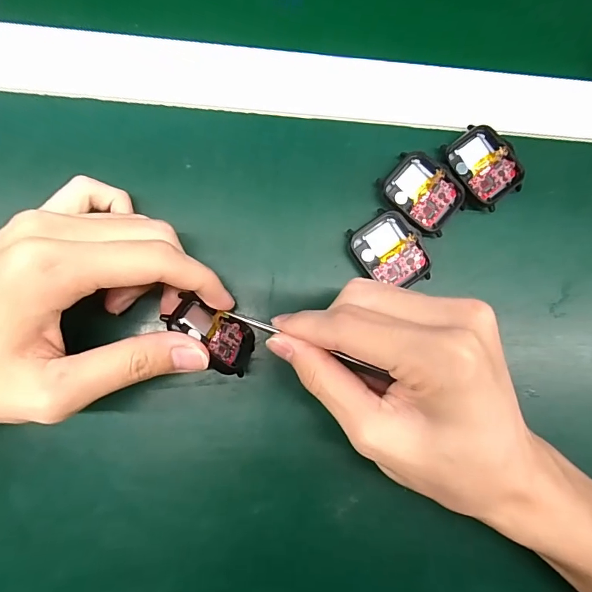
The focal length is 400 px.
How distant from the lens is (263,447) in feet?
0.736

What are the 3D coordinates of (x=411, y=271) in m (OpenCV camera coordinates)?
(0.067, -0.014, 0.232)

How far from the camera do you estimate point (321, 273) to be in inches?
9.28

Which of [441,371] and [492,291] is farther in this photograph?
[492,291]

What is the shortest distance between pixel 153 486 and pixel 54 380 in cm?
8.9

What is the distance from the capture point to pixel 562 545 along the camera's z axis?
17.5 cm

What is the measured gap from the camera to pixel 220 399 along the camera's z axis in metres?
0.225

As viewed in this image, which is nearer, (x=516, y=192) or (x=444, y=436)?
(x=444, y=436)

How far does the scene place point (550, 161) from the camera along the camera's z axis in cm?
25.1

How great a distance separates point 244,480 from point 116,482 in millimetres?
68

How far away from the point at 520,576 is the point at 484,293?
0.163 meters

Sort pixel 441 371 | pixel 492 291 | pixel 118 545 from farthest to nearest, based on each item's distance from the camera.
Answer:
pixel 492 291 > pixel 118 545 > pixel 441 371

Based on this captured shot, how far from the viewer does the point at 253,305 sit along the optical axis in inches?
9.14

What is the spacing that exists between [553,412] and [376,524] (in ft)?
0.407

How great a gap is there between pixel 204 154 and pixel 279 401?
0.493ft

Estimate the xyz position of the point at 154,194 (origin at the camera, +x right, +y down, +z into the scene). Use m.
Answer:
(-0.082, -0.059, 0.238)

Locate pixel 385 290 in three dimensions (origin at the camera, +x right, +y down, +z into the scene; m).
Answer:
(0.041, -0.002, 0.183)

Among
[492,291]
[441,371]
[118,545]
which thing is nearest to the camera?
[441,371]

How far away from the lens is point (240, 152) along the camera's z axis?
0.243 m

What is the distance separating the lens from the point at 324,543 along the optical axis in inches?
8.65

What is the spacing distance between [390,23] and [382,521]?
2.189ft

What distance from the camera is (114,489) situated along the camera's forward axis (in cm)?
21.7

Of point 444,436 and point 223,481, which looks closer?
point 444,436
